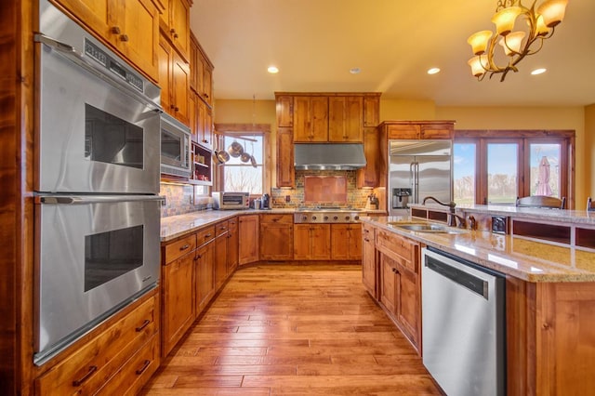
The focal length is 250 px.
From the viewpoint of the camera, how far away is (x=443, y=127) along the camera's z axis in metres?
4.24

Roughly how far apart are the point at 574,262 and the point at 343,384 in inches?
53.1

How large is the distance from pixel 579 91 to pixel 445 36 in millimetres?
3611

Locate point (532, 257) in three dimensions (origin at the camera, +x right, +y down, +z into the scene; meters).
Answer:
(1.03, 0.26, 1.09)

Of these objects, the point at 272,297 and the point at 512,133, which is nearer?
the point at 272,297

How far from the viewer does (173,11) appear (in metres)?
2.09

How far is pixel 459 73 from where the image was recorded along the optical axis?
3.71m

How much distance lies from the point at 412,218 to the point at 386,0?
2181 mm

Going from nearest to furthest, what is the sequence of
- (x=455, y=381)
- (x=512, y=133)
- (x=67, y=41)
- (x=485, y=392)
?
(x=67, y=41) < (x=485, y=392) < (x=455, y=381) < (x=512, y=133)

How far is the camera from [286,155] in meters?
4.39

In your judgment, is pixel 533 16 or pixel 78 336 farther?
pixel 533 16

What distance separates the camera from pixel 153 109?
145 cm

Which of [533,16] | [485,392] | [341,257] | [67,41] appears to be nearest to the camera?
[67,41]

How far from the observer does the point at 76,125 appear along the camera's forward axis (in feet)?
3.06

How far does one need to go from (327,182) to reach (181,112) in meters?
3.01

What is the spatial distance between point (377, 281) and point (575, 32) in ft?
11.5

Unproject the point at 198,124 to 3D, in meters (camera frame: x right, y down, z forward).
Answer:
(-1.14, -0.85, 2.86)

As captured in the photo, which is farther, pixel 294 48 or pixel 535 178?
pixel 535 178

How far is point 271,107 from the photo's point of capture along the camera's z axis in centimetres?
479

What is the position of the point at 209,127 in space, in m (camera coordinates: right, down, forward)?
(-1.15, -0.92, 3.26)

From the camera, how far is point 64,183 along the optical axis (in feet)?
2.96

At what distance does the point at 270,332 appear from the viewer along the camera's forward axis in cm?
212

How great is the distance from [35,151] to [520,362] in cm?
190
